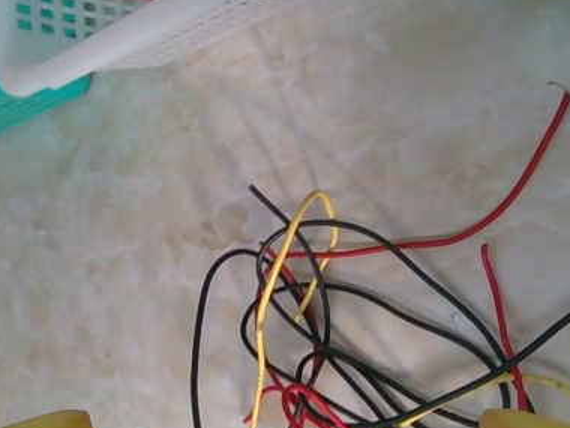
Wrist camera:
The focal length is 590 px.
Prompt: depth of the surface at <84, 355>
Roughly is fine. Answer in a sentence.
Response: Measured from the camera, the surface at <84, 355> is 0.46 metres away.

Prompt: Where along the depth axis is the surface at <110, 316>, counting from the camera? Roughly is fine. Answer in a sentence.
Response: As far as I can tell, the surface at <110, 316> is 0.45 metres from the camera.

Prompt: How far off is the surface at <504, 135> from whoever took this picture? Roughly is fine. Answer in a sentence.
Response: Seen from the camera, the surface at <504, 135> lies at a depth of 0.27 metres.

Prompt: Relative to the camera, is the surface at <273, 220> nearer than the surface at <32, 400>? True or false?
Response: True.

Prompt: Let me know the depth of the surface at <189, 302>. Roughly is fine. Answer in a sentence.
Response: The depth of the surface at <189, 302> is 0.39 metres.

Prompt: The surface at <504, 135> is how far from the surface at <84, 355>? Roughly is fine. Answer in a sentence.
Response: The 3D distance between the surface at <84, 355> and the surface at <504, 135> comes to 0.36 metres.

Prompt: Depth of the surface at <428, 152> from the viewer? Roughly is fine. Answer in a sentence.
Response: The distance between the lens and the surface at <428, 152> is 0.29 metres.

